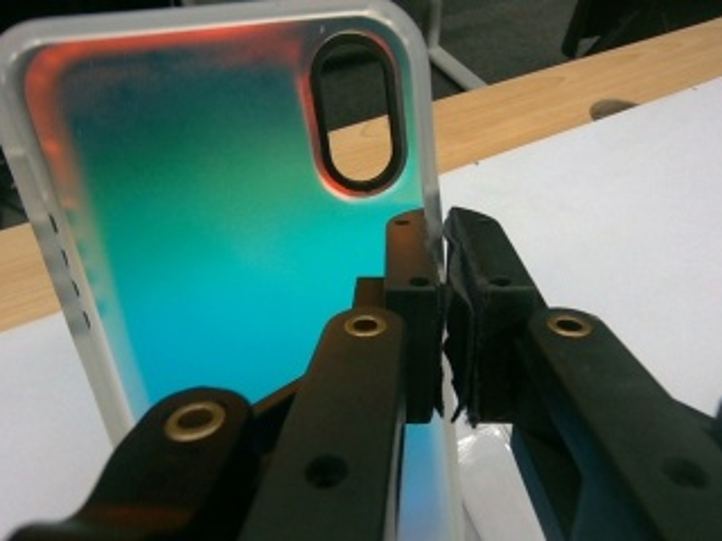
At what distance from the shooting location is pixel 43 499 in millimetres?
193

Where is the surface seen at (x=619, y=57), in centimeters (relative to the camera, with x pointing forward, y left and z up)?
(42.2, -23.4, 19.3)

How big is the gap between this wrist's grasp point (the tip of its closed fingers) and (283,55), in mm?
66

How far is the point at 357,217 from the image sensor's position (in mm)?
141

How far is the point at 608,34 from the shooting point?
1.264 meters

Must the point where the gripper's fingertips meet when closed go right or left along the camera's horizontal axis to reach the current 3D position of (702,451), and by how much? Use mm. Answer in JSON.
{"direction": "right", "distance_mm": 18}

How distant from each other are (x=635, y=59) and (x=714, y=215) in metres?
0.226

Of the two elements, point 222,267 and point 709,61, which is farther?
point 709,61

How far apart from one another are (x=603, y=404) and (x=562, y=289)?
192 millimetres

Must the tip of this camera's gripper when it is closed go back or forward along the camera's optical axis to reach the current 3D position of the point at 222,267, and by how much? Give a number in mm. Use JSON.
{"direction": "forward", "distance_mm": 31}

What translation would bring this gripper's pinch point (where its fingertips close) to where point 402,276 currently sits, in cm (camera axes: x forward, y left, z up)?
(-2.1, 1.2, 0.1)

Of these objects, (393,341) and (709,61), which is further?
(709,61)

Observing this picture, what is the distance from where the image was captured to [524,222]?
267 millimetres

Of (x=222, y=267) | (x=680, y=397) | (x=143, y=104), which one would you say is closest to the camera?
(x=143, y=104)

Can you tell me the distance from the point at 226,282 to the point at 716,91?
39.0 centimetres

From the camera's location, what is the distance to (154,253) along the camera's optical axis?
0.136m

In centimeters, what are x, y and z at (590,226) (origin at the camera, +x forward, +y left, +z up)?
(26.2, -12.8, 2.5)

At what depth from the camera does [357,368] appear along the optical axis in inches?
2.71

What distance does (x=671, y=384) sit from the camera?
0.201 meters

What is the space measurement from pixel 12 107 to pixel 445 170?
0.259 m

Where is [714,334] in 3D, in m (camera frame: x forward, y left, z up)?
(0.215, -0.166, -0.030)

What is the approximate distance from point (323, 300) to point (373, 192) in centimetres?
3.6

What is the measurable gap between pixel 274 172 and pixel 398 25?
0.159 feet

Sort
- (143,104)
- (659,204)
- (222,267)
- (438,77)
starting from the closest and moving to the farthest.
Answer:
(143,104) < (222,267) < (659,204) < (438,77)

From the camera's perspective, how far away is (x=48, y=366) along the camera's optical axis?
0.230 m

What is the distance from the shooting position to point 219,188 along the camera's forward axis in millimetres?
131

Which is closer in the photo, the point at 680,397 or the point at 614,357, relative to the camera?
the point at 614,357
